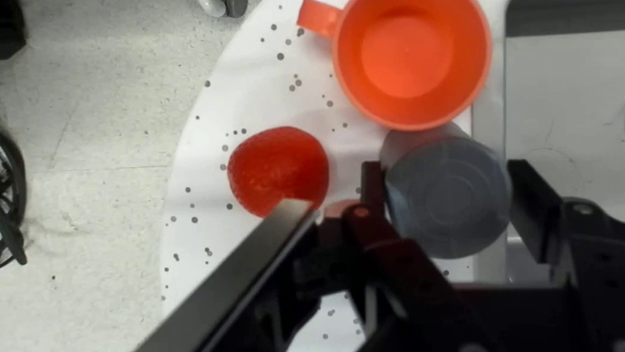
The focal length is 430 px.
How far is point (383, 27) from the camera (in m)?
0.193
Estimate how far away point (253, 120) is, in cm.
20.7
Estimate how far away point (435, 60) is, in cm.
19.5
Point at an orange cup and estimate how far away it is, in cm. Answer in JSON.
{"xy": [409, 52], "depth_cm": 19.5}
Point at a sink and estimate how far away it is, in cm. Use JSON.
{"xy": [567, 73], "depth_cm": 25.9}
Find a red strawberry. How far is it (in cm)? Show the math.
Pixel: (278, 170)
Edge pixels: (229, 180), (328, 160)
Size in pixels = sqrt((328 - 229)**2 + (180 - 160)**2) = 101 px
Real size ~ 4.2 cm
Depth = focal length * real size / size in pixels = 430 * 4.2 / 101 = 17.9 cm
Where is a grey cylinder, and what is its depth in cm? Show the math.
Pixel: (447, 204)
Edge pixels: (430, 142), (469, 255)
Size in pixels = sqrt((469 - 430)**2 + (255 - 142)**2) = 120 px
Real size ~ 4.1 cm
Depth = focal length * real size / size in pixels = 430 * 4.1 / 120 = 14.7 cm
